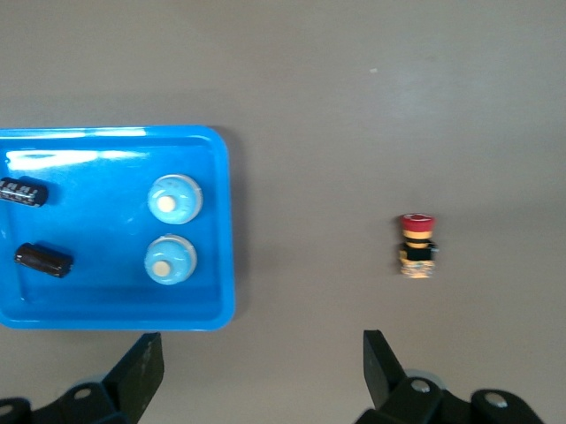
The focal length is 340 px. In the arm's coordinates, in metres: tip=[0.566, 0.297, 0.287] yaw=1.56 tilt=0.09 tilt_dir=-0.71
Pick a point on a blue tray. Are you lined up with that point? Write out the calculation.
Blue tray: pixel (99, 172)
Going straight down, the gripper lands at: (287, 217)
Error right in the picture ≈ -0.244 m
Error up in the picture ≈ 0.061 m
Picture right, in the arm's axes = (cos(yaw), sin(yaw)) = (cos(1.56), sin(1.56)) = (0.011, 1.000)
Picture up, in the arm's axes = (-sin(yaw), cos(yaw)) = (-1.000, 0.011)
Move = error right * picture right + error up * picture up = -0.244 * (0.011, 1.000) + 0.061 * (-1.000, 0.011) = (-0.064, -0.243) m
Goal = tip + move = (0.566, 0.297) + (-0.064, -0.243) = (0.502, 0.054) m
Distance to move = sqrt((-0.064)^2 + (-0.243)^2) = 0.251 m
Lined up (within 0.02 m)? 0.251 >= 0.02, so no
